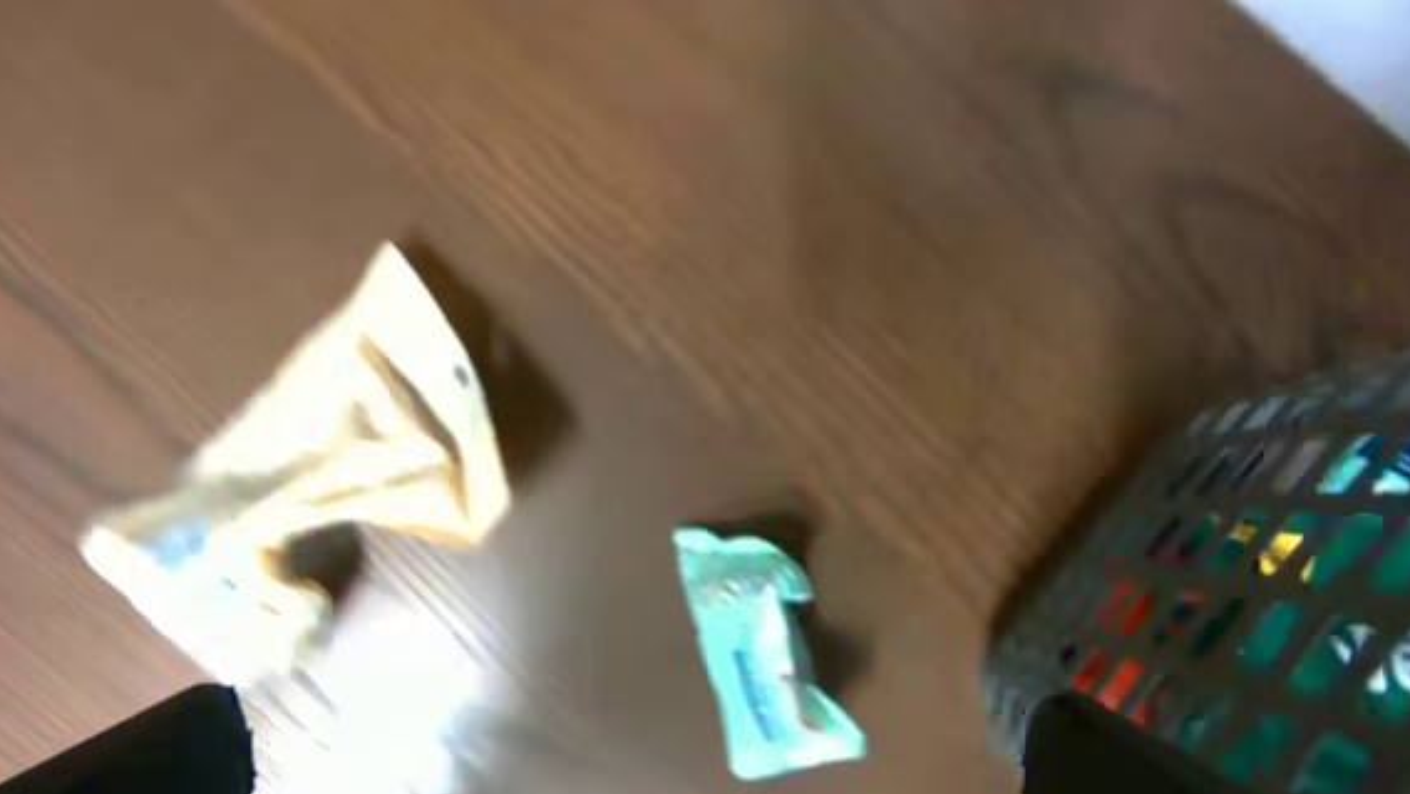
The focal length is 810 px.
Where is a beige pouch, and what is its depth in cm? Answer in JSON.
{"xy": [361, 437], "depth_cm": 38.3}
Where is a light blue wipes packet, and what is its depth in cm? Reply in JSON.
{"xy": [790, 733], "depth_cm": 38.0}
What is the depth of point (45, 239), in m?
0.420
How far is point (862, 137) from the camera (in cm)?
42.8
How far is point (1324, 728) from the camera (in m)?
0.206
